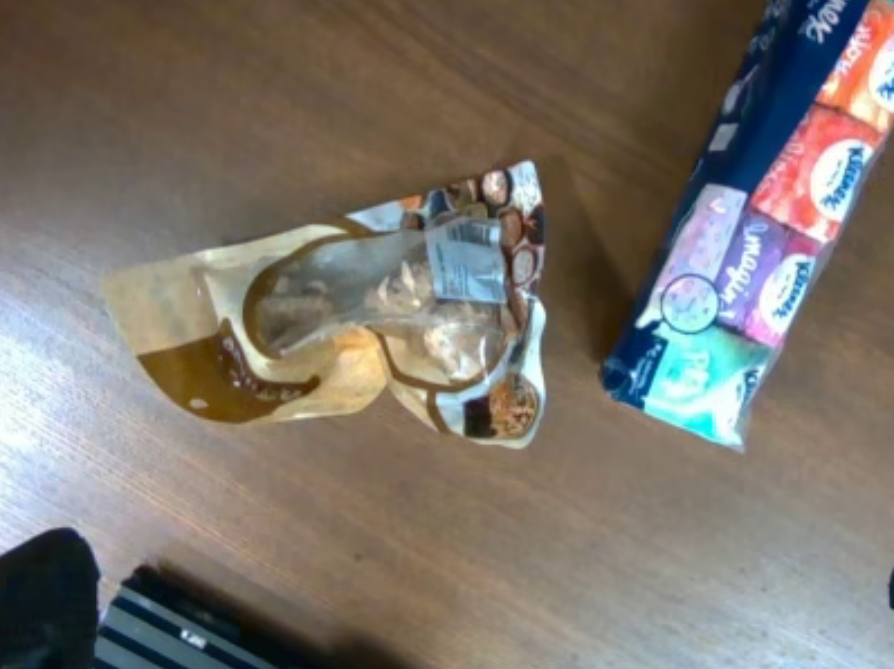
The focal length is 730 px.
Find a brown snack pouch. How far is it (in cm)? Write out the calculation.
Position in the image: (376, 299)
Edge pixels: (170, 398), (537, 300)
Size in the image = sqrt((537 - 170)^2 + (398 - 300)^2) = 380 px
Real size ≈ 17.7 cm
Distance = focal length * real size / size in the image = 730 * 17.7 / 380 = 34.0 cm
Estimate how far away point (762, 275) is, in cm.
32.8
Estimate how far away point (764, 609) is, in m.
0.415
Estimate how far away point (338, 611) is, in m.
0.418
